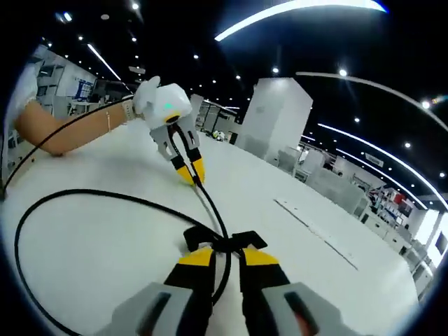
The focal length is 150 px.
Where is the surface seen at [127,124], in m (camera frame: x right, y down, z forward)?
(-0.591, -0.327, 0.695)

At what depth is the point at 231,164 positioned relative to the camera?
603 millimetres

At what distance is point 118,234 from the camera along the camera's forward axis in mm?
110

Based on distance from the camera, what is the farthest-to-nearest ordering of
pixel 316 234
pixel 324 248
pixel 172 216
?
pixel 316 234 > pixel 324 248 > pixel 172 216

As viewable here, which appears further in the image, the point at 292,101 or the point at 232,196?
the point at 292,101

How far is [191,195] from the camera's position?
245 mm

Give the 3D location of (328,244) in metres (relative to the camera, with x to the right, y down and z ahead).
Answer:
(0.214, 0.138, 0.232)

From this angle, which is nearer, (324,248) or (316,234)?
(324,248)

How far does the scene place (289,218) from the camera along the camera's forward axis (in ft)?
0.964

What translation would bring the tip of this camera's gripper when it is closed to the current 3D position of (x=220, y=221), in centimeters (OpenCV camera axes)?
(-1.8, -0.1, 5.5)

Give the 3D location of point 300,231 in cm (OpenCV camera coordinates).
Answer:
(14.8, 10.5, 25.5)

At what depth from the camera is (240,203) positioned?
0.284 meters

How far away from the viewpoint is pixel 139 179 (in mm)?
224

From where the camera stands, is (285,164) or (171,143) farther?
(285,164)

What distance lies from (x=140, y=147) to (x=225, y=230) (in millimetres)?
369

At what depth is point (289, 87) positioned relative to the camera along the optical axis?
7.691 ft

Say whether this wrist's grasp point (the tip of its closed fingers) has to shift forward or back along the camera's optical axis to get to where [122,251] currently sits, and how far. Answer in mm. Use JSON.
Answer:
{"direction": "back", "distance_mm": 31}

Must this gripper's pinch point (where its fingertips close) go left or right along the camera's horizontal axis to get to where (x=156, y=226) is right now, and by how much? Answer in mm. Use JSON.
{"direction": "left", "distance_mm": 89}

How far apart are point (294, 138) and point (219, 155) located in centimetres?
296.3

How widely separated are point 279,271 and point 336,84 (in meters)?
3.738

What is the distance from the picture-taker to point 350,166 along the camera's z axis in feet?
14.070

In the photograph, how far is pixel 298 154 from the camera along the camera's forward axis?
2343 mm

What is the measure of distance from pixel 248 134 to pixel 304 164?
1497 mm

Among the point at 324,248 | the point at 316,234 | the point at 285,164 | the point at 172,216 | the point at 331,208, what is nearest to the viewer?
the point at 172,216

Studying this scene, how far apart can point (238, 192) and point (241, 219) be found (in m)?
0.112

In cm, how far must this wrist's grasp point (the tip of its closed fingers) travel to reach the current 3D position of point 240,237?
6.0

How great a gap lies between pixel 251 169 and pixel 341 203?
63.5 centimetres
